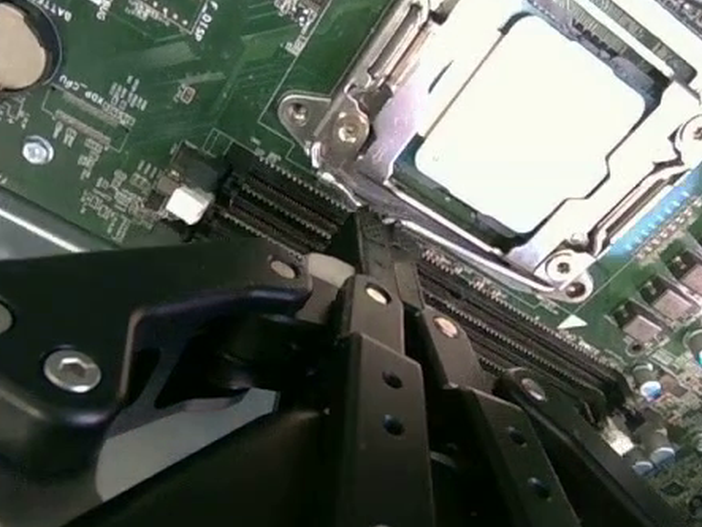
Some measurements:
Input: Give me the range from the camera to the chip at 537,105.
A. 5.8 inches
B. 2.7 inches
Output: A
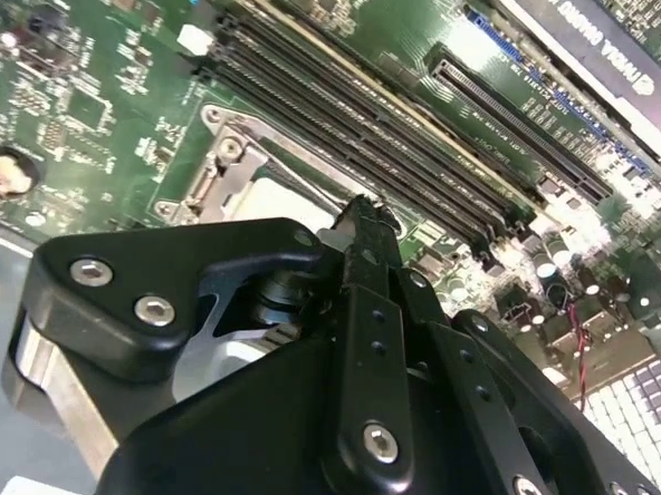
Input: Give me the range from the camera to the socket at 230,174.
A. 7.3 inches
B. 4.6 inches
C. 1.8 inches
D. 2.9 inches
Output: A
